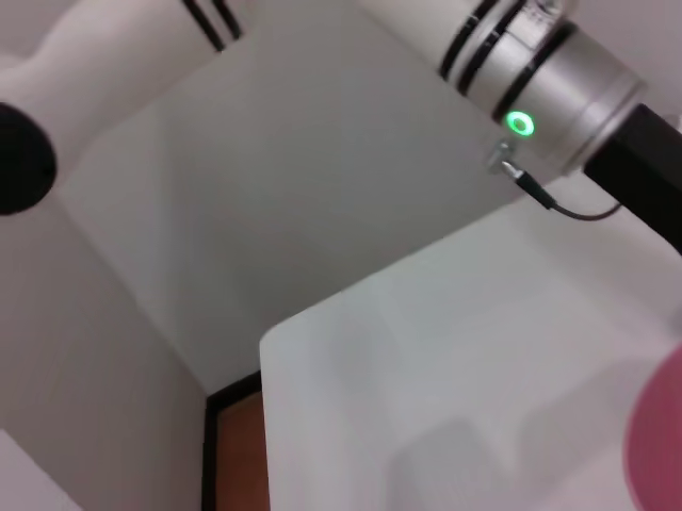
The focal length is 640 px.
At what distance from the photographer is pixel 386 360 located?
0.64 metres

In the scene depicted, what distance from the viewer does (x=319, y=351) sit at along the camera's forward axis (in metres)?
0.70

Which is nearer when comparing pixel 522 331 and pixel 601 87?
pixel 601 87

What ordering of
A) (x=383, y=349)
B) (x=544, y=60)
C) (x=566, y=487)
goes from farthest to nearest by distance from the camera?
1. (x=383, y=349)
2. (x=566, y=487)
3. (x=544, y=60)

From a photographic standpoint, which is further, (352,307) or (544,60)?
(352,307)

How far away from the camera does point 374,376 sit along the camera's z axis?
62.7cm

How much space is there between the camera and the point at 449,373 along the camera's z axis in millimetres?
585

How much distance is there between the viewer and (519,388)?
532mm

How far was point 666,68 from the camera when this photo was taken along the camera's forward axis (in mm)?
764

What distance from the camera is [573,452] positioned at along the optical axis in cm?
45.9

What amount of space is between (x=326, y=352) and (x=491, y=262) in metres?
0.20

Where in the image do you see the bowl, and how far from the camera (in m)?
(666, 448), 0.317 m

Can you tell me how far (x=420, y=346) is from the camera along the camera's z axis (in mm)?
634

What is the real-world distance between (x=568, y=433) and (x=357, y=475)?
171mm

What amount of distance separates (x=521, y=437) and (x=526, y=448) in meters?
0.01

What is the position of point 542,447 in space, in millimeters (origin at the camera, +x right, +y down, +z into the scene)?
(142, 139, 473)

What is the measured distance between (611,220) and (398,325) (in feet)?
0.80

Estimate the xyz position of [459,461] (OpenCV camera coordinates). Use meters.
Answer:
(0.085, 0.157, 0.497)
